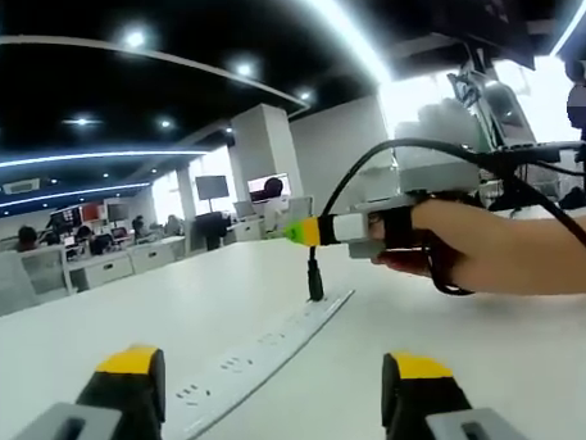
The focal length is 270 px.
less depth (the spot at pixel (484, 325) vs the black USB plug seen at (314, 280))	The spot at pixel (484, 325)
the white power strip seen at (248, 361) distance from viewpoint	0.19 meters
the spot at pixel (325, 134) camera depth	5.41 meters
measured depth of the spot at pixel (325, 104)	5.08 meters
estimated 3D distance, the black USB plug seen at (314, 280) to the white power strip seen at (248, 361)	0.12 meters
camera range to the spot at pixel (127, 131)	3.95 meters
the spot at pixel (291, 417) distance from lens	0.12 meters
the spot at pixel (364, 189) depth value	2.20 meters
